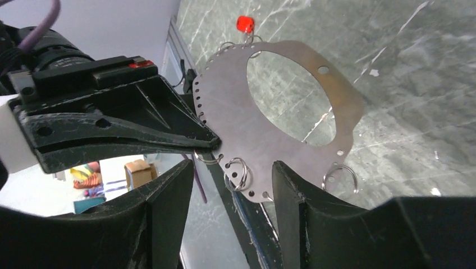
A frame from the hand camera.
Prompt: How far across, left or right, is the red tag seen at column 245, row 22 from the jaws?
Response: 9 millimeters to the right

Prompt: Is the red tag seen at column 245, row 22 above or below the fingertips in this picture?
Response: above

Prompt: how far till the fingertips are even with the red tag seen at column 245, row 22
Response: roughly 295 millimeters

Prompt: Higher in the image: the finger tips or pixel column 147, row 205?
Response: the finger tips

